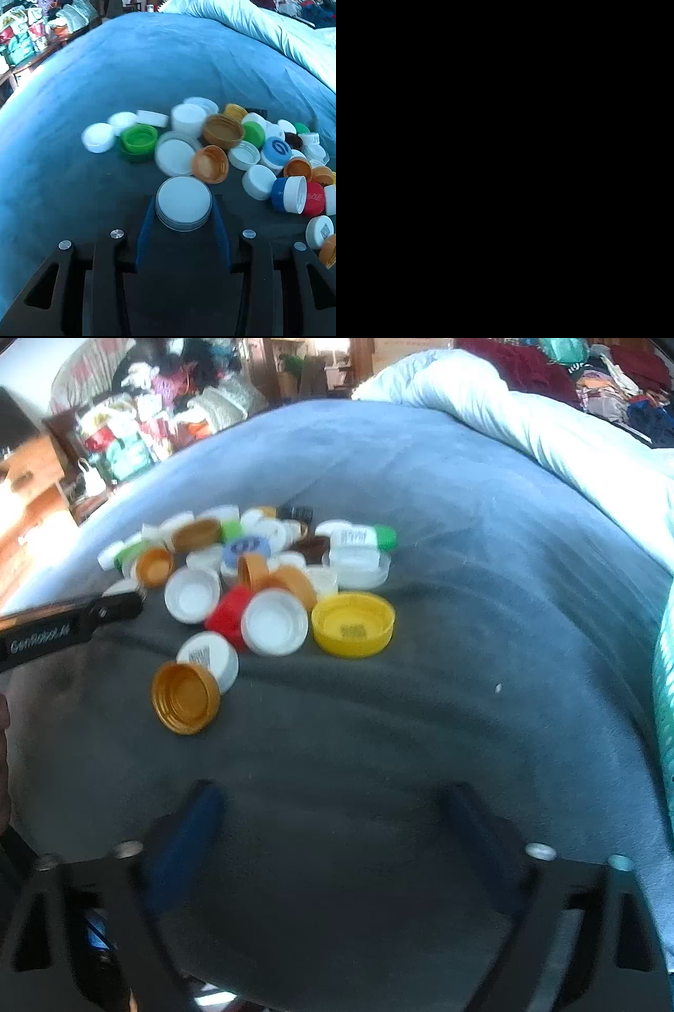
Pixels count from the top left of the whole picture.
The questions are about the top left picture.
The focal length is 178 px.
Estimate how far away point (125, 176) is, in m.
0.143
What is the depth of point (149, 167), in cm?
15.0
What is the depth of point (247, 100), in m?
0.244
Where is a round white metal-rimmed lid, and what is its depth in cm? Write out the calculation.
Location: (183, 203)
Edge pixels: (183, 176), (183, 232)
Size in pixels = 232 − 176 = 56 px
Real size ≈ 3.9 cm
Depth = focal length × real size / size in pixels = 178 × 3.9 / 56 = 12.4 cm
